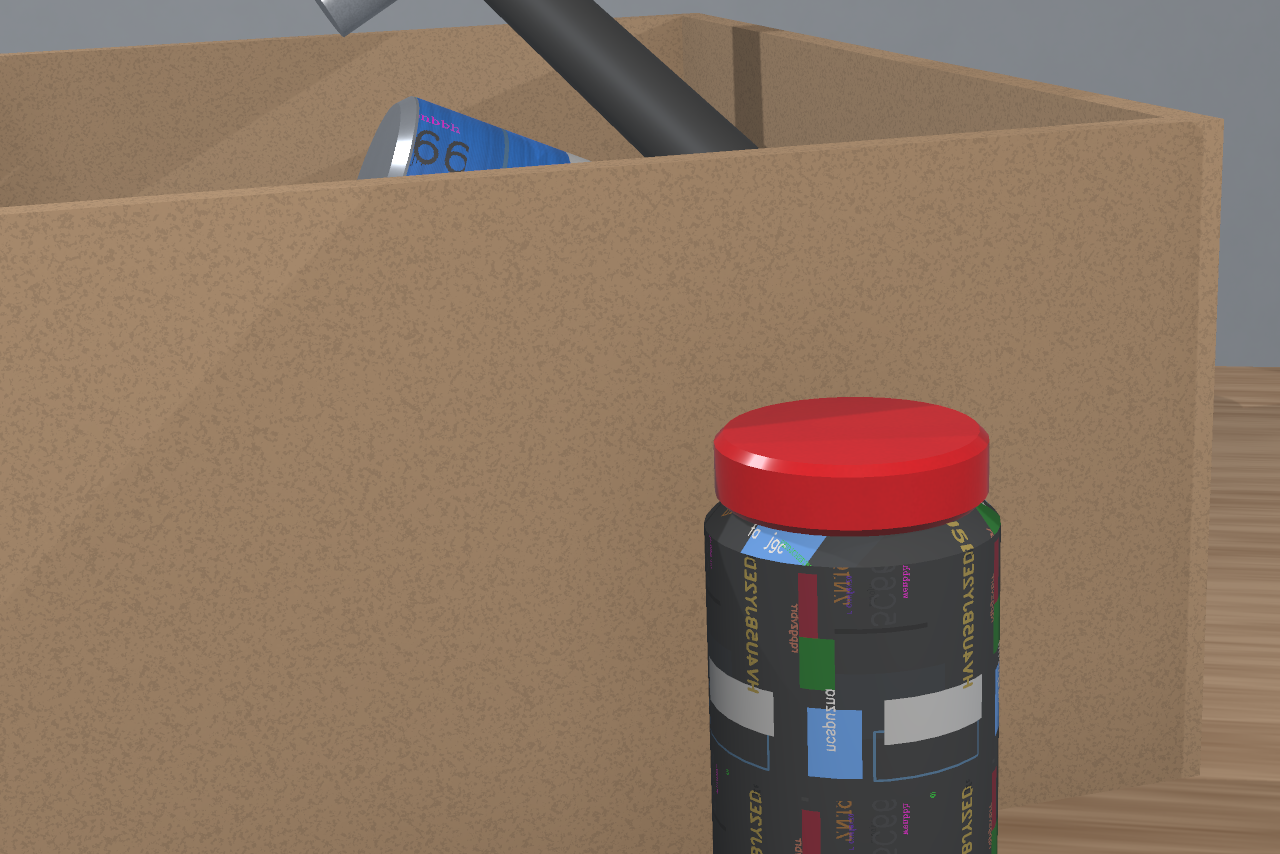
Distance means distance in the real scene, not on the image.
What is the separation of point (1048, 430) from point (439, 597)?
0.502ft

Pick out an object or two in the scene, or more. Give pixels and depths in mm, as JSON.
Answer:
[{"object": "jar", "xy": [853, 631], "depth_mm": 431}]

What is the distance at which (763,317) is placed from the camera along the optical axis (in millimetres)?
490

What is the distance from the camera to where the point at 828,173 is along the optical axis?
48.6cm

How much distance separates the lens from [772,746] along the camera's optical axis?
0.444 meters

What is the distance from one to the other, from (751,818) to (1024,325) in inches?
5.46

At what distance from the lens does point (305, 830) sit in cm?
48.8

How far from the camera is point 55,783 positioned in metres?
0.468

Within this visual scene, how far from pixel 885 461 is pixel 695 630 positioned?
9.4cm

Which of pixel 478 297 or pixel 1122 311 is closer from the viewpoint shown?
pixel 478 297

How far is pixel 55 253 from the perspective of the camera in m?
0.441

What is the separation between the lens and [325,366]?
0.463 metres

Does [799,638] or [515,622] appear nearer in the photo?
[799,638]

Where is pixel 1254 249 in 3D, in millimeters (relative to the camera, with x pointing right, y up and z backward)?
(928, 268, -3239)

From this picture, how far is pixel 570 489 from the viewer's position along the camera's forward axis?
1.596ft

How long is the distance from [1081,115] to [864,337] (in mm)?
105

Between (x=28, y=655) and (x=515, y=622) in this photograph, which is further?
(x=515, y=622)

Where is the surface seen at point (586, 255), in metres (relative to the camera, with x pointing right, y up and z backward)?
(-0.012, 0.038, -0.474)
